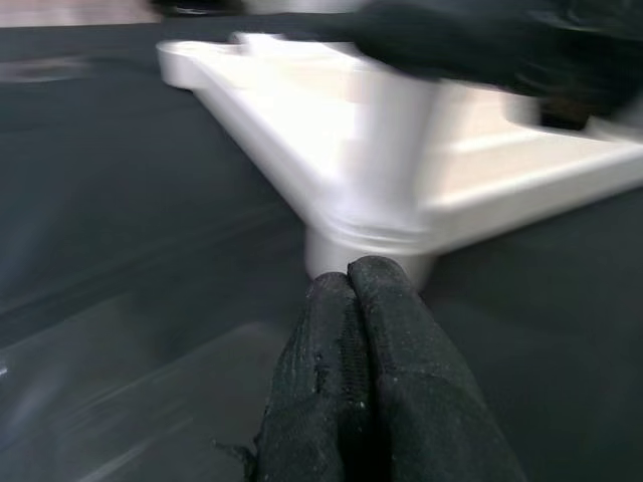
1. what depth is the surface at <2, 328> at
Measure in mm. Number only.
184
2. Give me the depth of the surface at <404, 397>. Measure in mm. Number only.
58
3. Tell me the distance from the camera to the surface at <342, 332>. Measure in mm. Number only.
68
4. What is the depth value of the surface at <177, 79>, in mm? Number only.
390
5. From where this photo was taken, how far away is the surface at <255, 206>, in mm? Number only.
256
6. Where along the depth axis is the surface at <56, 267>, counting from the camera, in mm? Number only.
219
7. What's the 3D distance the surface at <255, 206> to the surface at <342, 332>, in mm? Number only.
198
